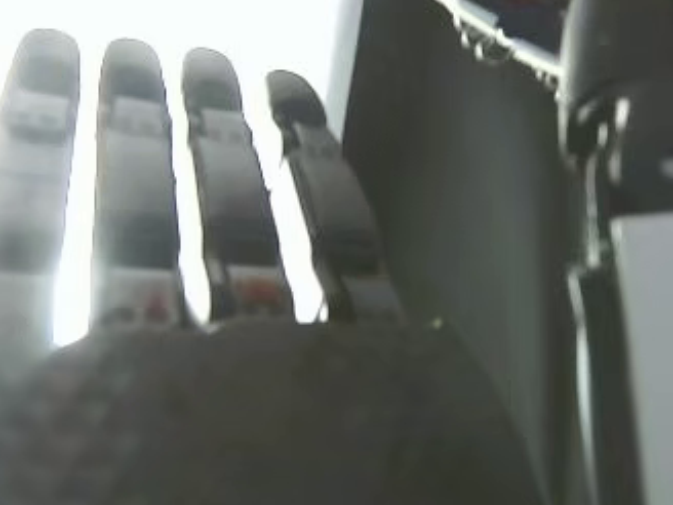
**Question:** Does the surface at (550, 185) sit beyond the 70 inches mark from the camera?
**Answer:** No.

**Question:** I'd like the distance from the camera to the surface at (481, 204). Measure in inches.
**Answer:** ~34.1 inches.

**Question:** what depth is the surface at (382, 66) at
Measure in inches.
**Answer:** ~34.8 inches.

